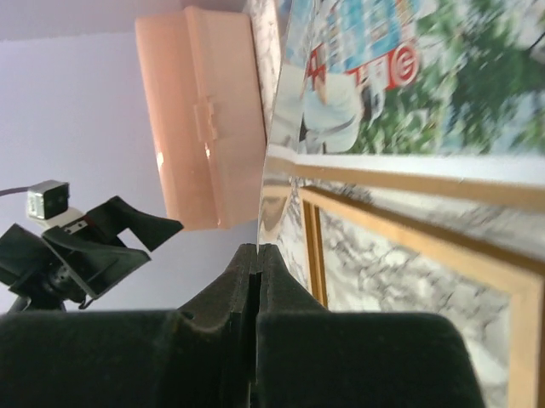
Q1. What is the depth value of the spot at (76,29)?
A. 71.0 cm
B. 114.8 cm
A1. A. 71.0 cm

Q2. What is the depth value of the spot at (421,252)?
A. 22.1 cm
B. 39.1 cm
A2. A. 22.1 cm

Q3. What is the depth value of the spot at (444,219)?
A. 22.2 cm
B. 39.7 cm
A3. A. 22.2 cm

Q4. What is the depth value of the spot at (462,29)?
A. 17.9 cm
B. 26.1 cm
A4. A. 17.9 cm

Q5. What is the depth value of the spot at (82,103)?
A. 45.8 cm
B. 16.3 cm
C. 27.3 cm
D. 76.8 cm
A5. D. 76.8 cm

